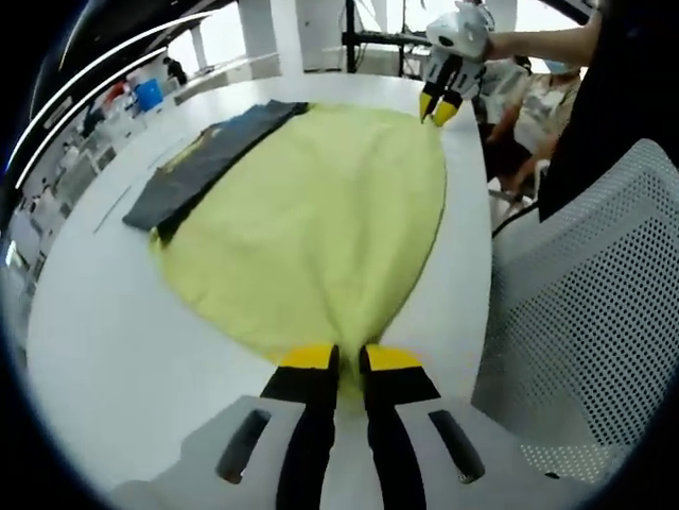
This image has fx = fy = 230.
From the camera, how far is the spot at x=284, y=112 (cm)? Format: JSON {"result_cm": 31.1}
Which is farther from the spot the photo was taken from, the spot at x=439, y=242 or the spot at x=298, y=301? Format: JSON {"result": "spot at x=439, y=242"}
Are the camera and the spot at x=312, y=68 separated by more than 200 cm? Format: JSON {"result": true}
